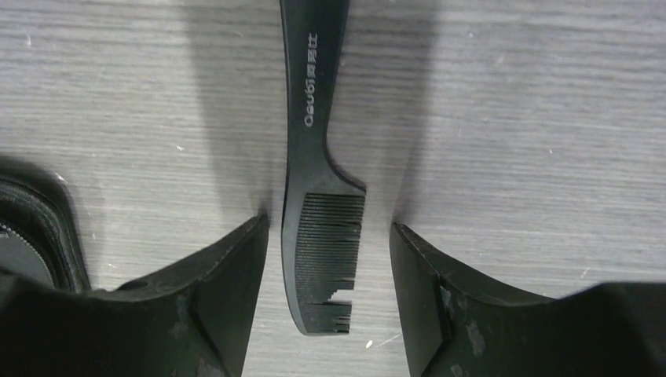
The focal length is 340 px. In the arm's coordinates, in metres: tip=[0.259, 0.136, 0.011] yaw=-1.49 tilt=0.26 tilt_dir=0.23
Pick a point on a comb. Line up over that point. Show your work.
Comb: pixel (314, 118)
Going straight down, the gripper lands at: (328, 226)
Offset right in the picture ≈ -0.004 m
Offset up in the picture ≈ 0.052 m
Picture right, in the arm's axes = (cos(yaw), sin(yaw)) = (cos(-1.49), sin(-1.49)) = (0.081, -0.997)
Picture up, in the arm's axes = (-sin(yaw), cos(yaw)) = (0.997, 0.081)
Move = offset right × picture right + offset up × picture up = -0.004 × (0.081, -0.997) + 0.052 × (0.997, 0.081) = (0.052, 0.008) m
Goal = tip + move = (0.259, 0.136) + (0.052, 0.008) = (0.311, 0.144) m
Length of the move = √(0.052² + 0.008²) = 0.053 m
Lined up already (within 0.02 m)? 0.053 ≥ 0.02, so no
